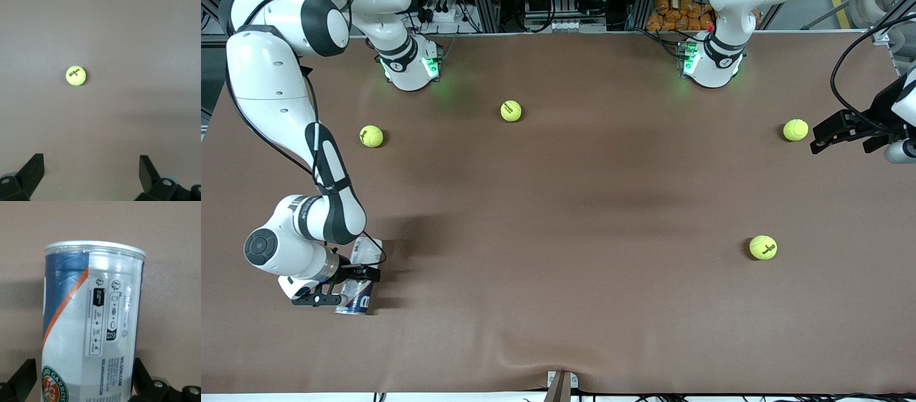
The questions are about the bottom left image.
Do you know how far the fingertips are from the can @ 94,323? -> It's 7.9 centimeters.
